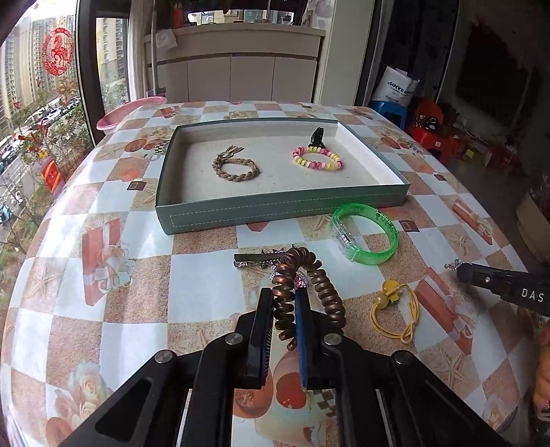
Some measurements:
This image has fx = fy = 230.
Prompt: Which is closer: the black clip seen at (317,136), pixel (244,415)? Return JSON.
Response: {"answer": "pixel (244,415)"}

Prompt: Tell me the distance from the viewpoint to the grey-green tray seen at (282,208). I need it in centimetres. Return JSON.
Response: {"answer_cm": 22.4}

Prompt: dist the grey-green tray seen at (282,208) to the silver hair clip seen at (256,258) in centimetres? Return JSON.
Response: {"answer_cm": 6.1}

